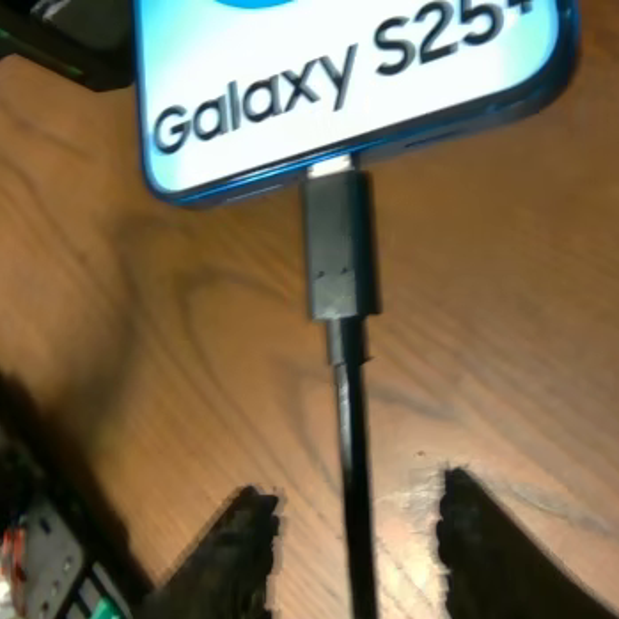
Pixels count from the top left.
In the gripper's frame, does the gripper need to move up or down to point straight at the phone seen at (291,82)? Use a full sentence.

To aim directly at the phone seen at (291,82), the end effector must shift, in its own frame, up.

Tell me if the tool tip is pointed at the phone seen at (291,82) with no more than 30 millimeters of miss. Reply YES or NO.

NO

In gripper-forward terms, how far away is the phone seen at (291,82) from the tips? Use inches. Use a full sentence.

The approach depth from the fingertips to the phone seen at (291,82) is about 1.1 inches.

